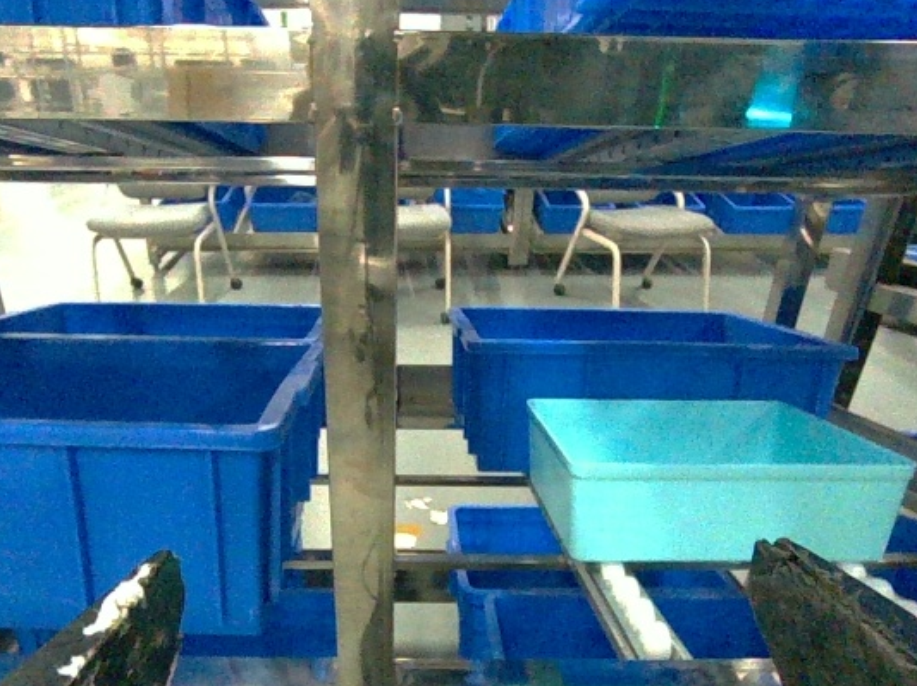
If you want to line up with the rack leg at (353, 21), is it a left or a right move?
left
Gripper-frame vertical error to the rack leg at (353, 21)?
6.4 cm up
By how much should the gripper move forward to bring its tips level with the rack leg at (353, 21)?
25.2 cm
